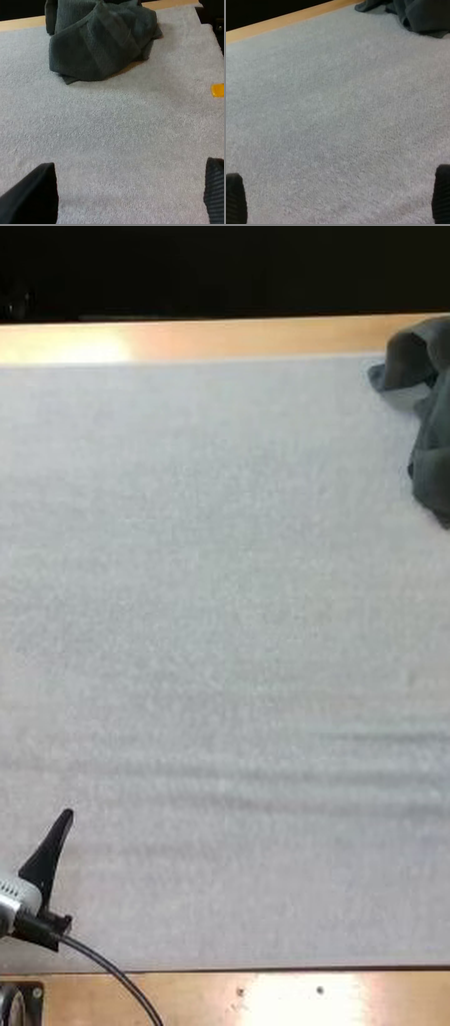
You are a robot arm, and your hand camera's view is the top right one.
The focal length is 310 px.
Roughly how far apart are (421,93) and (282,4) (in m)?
0.620

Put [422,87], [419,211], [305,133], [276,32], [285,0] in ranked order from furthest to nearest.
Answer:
[285,0], [276,32], [422,87], [305,133], [419,211]

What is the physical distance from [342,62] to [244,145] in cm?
23.2

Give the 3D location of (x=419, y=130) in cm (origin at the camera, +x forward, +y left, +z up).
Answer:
(42.9, -11.0, -2.5)

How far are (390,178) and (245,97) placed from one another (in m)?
0.269

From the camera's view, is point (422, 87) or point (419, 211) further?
point (422, 87)

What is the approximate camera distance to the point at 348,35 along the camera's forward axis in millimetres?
624

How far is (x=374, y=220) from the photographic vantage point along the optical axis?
33.6cm

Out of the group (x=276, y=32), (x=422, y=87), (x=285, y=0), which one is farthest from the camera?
(x=285, y=0)

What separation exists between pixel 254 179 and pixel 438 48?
1.279ft

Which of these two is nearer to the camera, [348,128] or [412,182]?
[412,182]

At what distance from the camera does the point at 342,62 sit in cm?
55.8

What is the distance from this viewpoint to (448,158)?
0.390 m

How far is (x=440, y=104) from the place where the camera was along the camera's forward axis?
463mm

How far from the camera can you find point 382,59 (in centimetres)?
55.8

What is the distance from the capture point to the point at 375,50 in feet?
1.906

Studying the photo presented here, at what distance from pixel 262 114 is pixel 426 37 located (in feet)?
1.103

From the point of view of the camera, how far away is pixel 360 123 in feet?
1.466

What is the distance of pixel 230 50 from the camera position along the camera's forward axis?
60.9cm

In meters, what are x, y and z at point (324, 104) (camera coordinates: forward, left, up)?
(0.481, 0.020, 0.011)

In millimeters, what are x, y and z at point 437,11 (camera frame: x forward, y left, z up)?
(580, -179, 181)

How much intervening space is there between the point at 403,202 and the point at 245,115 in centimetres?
26.4
